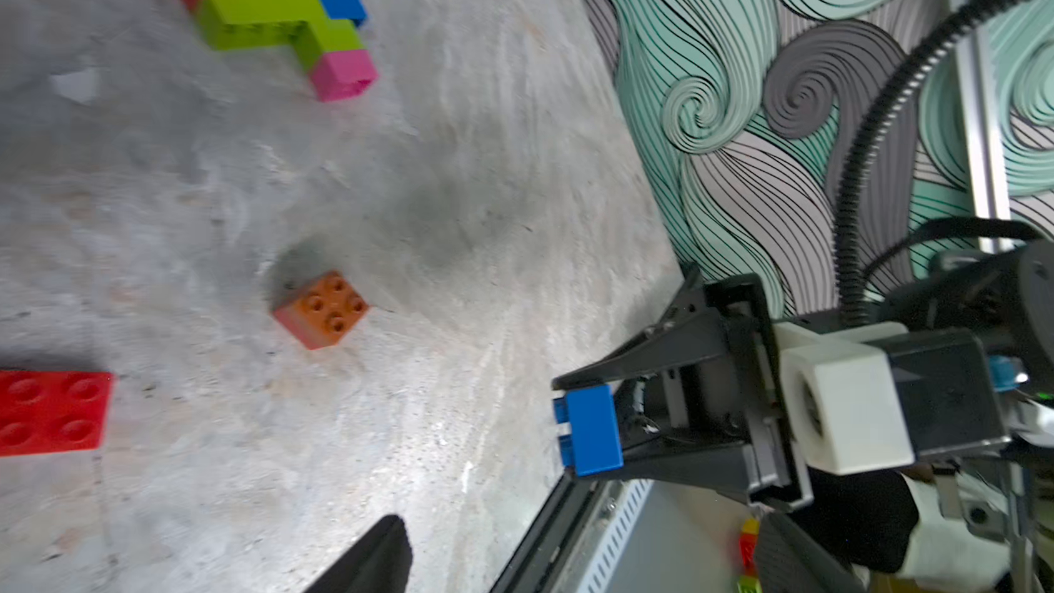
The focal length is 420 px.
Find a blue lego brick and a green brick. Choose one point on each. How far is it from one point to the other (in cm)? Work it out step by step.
Blue lego brick: pixel (588, 402), depth ~ 18.5 cm
Green brick: pixel (242, 17), depth ~ 24.8 cm
Gap in the image plane ~ 28.2 cm
Depth gap = 24.8 - 18.5 = 6.3 cm
Total distance = sqrt(gap in the image plane**2 + depth gap**2) = sqrt(28.2**2 + 6.3**2) = 28.9 cm
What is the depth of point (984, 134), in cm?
50.2
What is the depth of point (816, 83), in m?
0.586
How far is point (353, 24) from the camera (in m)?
0.305
